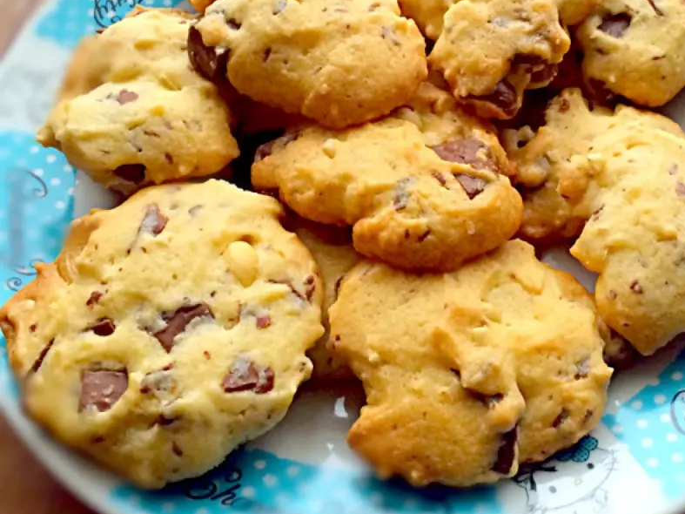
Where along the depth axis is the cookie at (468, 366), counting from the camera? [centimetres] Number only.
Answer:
31.7
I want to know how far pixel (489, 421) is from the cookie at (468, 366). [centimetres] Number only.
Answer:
1.4
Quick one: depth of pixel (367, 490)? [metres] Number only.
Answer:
0.320
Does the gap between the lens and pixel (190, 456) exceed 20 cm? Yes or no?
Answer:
yes
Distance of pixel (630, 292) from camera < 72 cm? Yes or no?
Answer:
yes
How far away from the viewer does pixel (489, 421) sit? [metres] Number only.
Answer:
0.316
